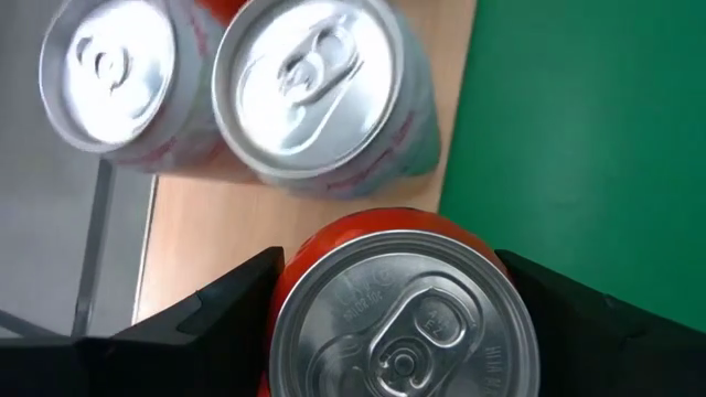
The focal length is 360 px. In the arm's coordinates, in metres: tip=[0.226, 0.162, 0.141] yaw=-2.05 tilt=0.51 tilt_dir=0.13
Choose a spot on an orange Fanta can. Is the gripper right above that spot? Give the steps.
Orange Fanta can: at (403, 320)
Going straight down, the gripper lands at: (389, 264)
Offset right in the picture ≈ 0.010 m
Offset up in the picture ≈ -0.008 m
Picture right, in the arm's axes = (cos(yaw), sin(yaw)) = (cos(-2.05), sin(-2.05)) = (-0.461, -0.887)
Picture up, in the arm's axes = (-sin(yaw), cos(yaw)) = (0.887, -0.461)
Move = offset right × picture right + offset up × picture up = 0.010 × (-0.461, -0.887) + (-0.008) × (0.887, -0.461) = (-0.012, -0.005) m
Target = tip + move = (0.226, 0.162) + (-0.012, -0.005) = (0.214, 0.157) m
Distance to move = √((-0.012)² + (-0.005)²) = 0.013 m
Lined up (within 0.02 m)? 0.013 < 0.02, so yes
